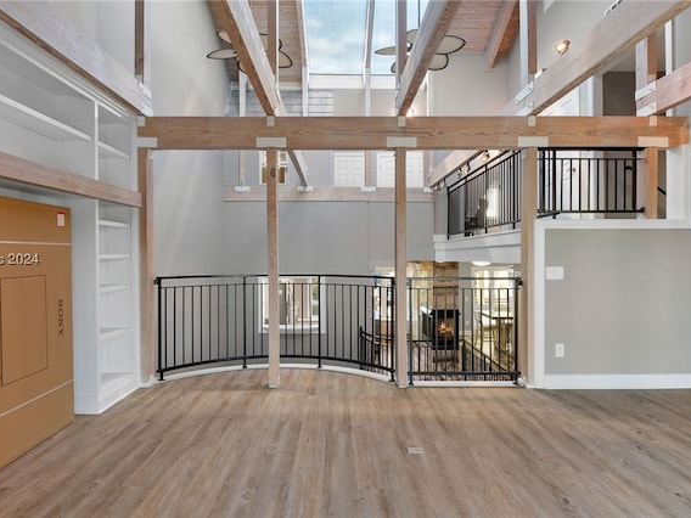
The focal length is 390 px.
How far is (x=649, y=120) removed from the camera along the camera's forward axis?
4065mm

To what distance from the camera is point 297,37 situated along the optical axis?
25.5 feet

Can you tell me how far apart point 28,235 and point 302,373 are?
9.50 feet

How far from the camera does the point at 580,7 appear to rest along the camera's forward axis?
588 centimetres

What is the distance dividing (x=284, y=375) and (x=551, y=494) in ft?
9.45

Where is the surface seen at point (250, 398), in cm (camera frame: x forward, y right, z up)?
(373, -92, -134)

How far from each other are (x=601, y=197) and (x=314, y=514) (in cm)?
586

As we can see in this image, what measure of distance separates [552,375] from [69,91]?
5.14 m

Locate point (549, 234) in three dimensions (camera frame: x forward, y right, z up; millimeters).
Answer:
(4042, 2092, 257)

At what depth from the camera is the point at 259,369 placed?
4.66 m

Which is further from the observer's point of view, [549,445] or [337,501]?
[549,445]

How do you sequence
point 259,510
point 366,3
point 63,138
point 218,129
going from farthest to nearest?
point 366,3 → point 218,129 → point 63,138 → point 259,510

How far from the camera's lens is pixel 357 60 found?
27.8ft

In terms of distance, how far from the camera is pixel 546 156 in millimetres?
5710

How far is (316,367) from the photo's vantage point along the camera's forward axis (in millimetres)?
4647

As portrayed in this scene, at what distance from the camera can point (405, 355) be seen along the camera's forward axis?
4048mm

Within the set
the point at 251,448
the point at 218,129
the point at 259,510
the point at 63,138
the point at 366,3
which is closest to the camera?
the point at 259,510

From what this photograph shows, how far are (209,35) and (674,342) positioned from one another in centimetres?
868

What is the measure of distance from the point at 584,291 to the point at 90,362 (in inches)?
188

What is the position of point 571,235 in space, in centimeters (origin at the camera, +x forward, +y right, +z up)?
(405, 232, 24)

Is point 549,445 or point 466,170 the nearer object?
point 549,445

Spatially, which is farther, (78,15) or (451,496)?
(78,15)

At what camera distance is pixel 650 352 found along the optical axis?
4056mm
